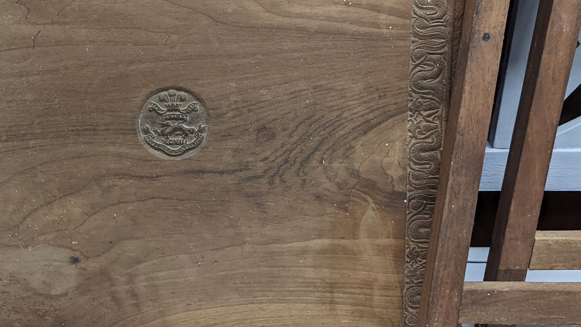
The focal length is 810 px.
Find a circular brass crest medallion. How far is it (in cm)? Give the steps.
Position in the image: (172, 123)
Endpoints: (139, 117), (209, 131)
Apparent span = √((209 − 139)² + (131 − 117)²) = 71 px
Physical span ≈ 7.2 cm
Depth = focal length × physical span / apparent span = 810 × 7.2 / 71 = 82.1 cm
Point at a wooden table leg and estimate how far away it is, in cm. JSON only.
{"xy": [470, 128], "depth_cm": 72.8}
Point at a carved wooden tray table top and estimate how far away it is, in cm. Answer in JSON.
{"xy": [167, 75], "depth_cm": 79.9}
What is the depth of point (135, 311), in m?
0.865
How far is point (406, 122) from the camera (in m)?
0.811
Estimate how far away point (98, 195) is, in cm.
83.6
